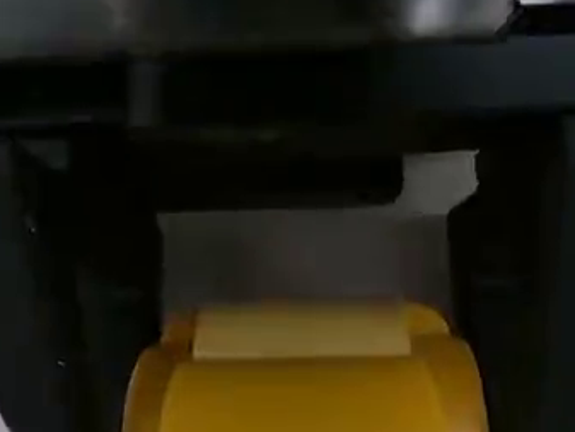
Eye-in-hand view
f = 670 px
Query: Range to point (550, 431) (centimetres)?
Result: 9
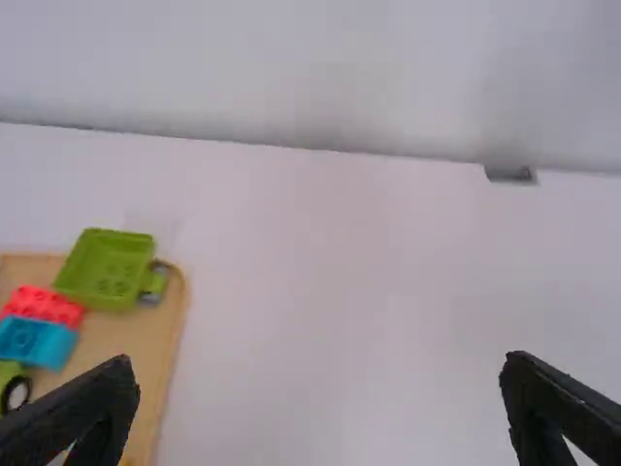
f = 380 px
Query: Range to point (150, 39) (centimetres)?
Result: 41
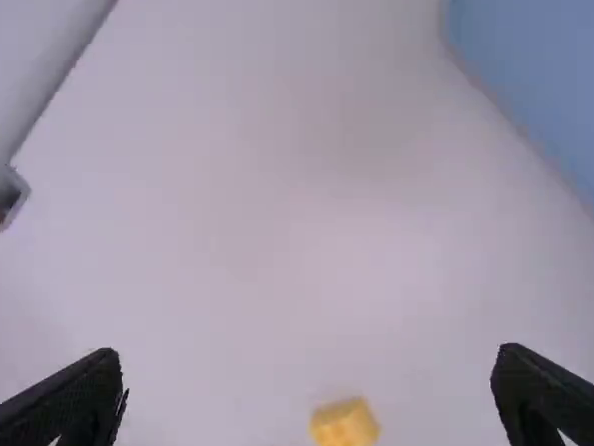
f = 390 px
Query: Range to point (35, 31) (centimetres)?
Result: 29
